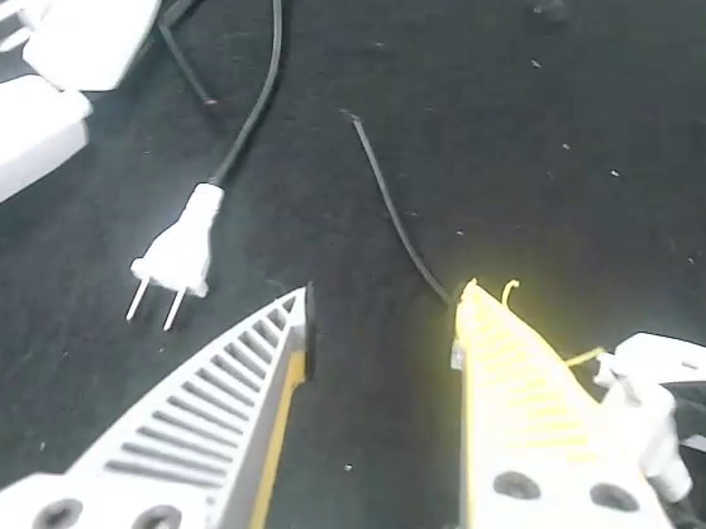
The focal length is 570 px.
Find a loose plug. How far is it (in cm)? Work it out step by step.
Pixel: (171, 263)
Edge pixels: (147, 249), (211, 260)
Span in the image = √((211 - 147)² + (260 - 249)²) = 65 px
Physical span ≈ 2.1 cm
Distance = focal length × physical span / span in the image = 570 × 2.1 / 65 = 18.4 cm
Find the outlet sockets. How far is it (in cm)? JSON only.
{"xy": [89, 5], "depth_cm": 21.7}
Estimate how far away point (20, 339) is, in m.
0.19
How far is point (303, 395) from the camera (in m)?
0.19
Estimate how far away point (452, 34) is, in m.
0.27
